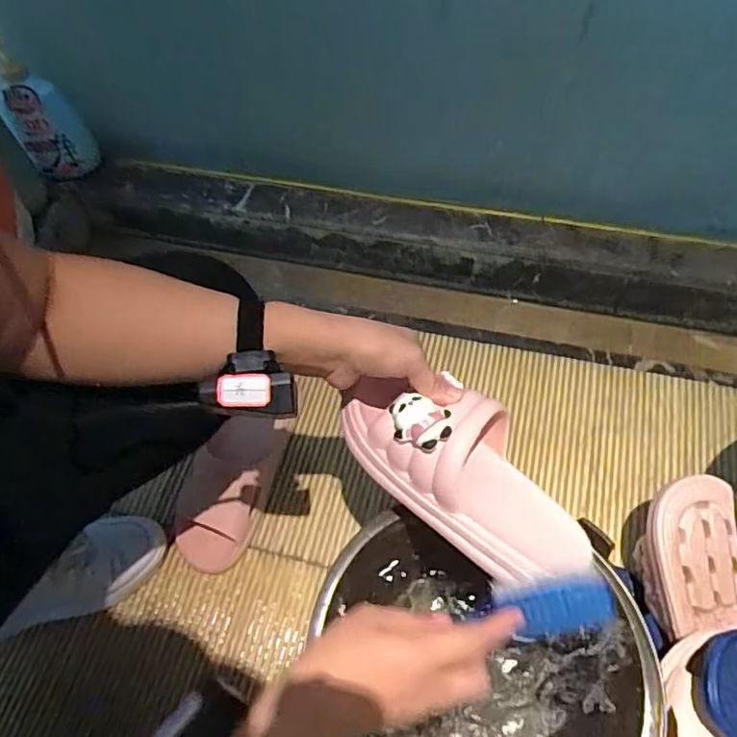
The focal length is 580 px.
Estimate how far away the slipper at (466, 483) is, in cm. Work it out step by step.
Edge pixels: (360, 381), (587, 571)
Real size parallel to the image plane: about 24.6 cm
Size in pixels = sqrt((587 - 360)^2 + (571 - 381)^2) = 296 px
Distance from the camera = focal length * real size / size in pixels = 580 * 24.6 / 296 = 48.2 cm
